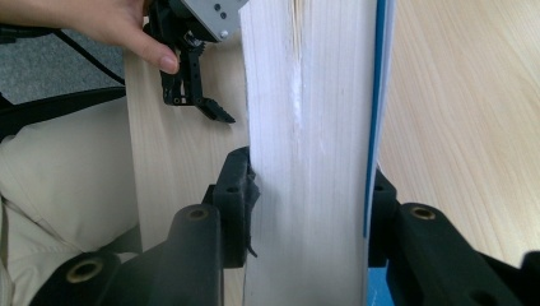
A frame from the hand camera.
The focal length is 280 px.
Of pixel (344, 80) and pixel (115, 249), the one in front from the camera's view is pixel (344, 80).
Of pixel (61, 170) and pixel (234, 162), the one in front from the camera's view is pixel (234, 162).
Of pixel (492, 78) and pixel (13, 123), the one in front from the camera's view is pixel (492, 78).
The actual distance between pixel (234, 162) and pixel (115, 249) is close to 41.0 cm.
From pixel (13, 123) to pixel (522, 19) it is 76.1 cm.
Pixel (522, 19) has a depth from the camera of 37.6 cm.
